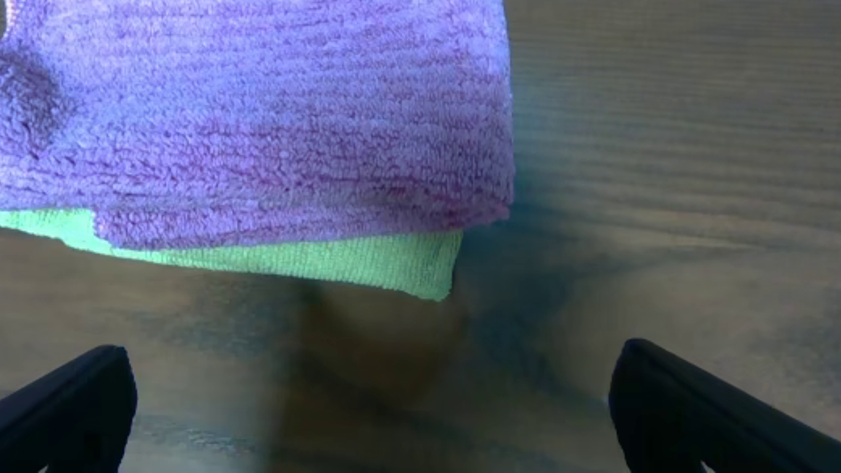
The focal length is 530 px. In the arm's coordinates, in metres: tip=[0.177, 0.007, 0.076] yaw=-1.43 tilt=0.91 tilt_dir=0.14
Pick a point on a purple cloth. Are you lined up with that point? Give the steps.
Purple cloth: pixel (238, 86)
Going straight down, the gripper lands at: (357, 402)
Error right in the image ≈ -0.034 m
Error up in the image ≈ 0.080 m
Image right, in the arm's axes = (cos(yaw), sin(yaw)) = (cos(-1.43), sin(-1.43)) = (0.140, -0.990)
Image up, in the arm's axes = (-sin(yaw), cos(yaw)) = (0.990, 0.140)
Move = error right · image right + error up · image up = -0.034 · (0.140, -0.990) + 0.080 · (0.990, 0.140) = (0.074, 0.045) m
New position = tip + move = (0.177, 0.007) + (0.074, 0.045) = (0.251, 0.052) m
Length of the move = √(0.074² + 0.045²) = 0.087 m
Lined up (within 0.02 m)? 0.087 ≥ 0.02, so no
